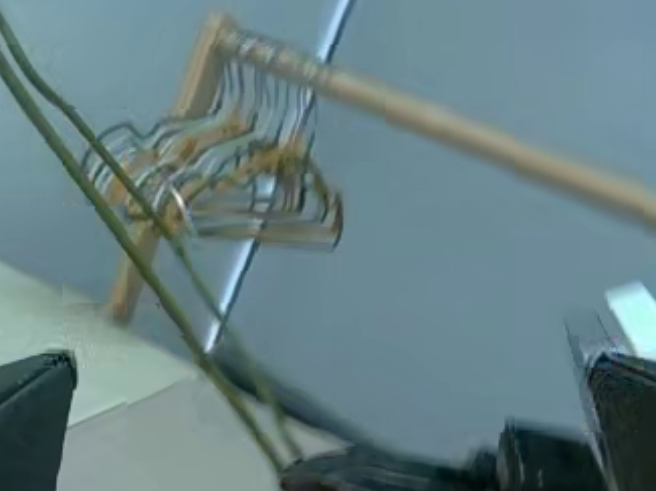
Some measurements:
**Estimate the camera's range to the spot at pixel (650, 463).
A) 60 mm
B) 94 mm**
B) 94 mm

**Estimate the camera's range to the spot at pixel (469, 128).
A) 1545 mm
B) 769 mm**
B) 769 mm

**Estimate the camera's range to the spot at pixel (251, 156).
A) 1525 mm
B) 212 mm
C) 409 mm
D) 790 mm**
D) 790 mm

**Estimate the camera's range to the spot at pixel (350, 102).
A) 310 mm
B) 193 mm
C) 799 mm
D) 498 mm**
C) 799 mm

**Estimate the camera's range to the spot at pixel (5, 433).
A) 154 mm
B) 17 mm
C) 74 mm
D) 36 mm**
C) 74 mm

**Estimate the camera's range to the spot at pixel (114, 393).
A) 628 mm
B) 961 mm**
A) 628 mm

